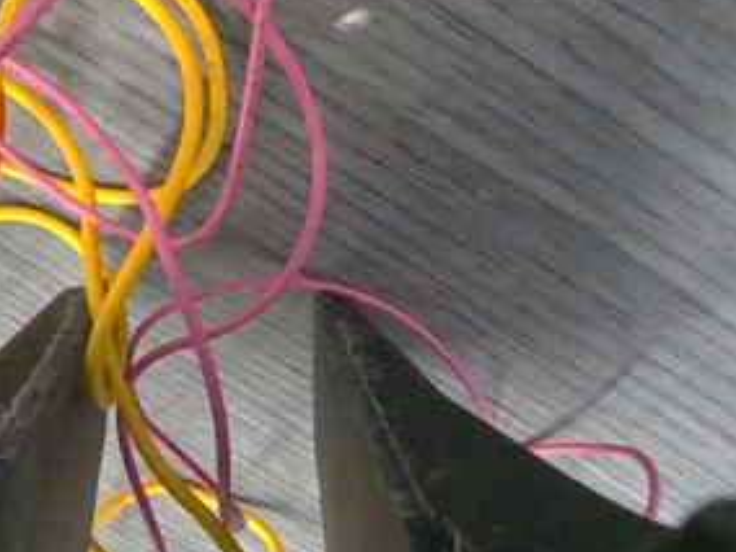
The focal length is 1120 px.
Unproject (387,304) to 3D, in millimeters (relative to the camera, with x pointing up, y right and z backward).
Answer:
(-4, 2, -149)

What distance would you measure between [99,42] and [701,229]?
0.074 metres

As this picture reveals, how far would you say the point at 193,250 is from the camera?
0.150 meters

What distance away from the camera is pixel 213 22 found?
0.421 ft

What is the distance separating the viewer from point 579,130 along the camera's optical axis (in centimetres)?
12.9

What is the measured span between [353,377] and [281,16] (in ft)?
0.141

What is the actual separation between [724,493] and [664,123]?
0.058 metres

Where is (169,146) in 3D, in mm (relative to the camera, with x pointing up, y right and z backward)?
(17, -26, -140)

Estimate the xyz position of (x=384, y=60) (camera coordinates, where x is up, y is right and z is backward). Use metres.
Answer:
(0.025, 0.002, -0.128)

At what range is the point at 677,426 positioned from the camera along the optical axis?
0.502 ft

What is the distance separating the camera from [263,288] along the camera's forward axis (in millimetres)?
152

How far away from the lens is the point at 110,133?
0.460ft

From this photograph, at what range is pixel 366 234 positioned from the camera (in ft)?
0.470

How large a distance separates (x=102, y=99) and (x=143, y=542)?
0.086 metres

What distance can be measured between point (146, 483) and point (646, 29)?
106mm

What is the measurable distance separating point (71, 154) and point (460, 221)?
50 millimetres

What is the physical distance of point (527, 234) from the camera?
0.457 feet

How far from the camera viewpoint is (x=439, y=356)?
153mm
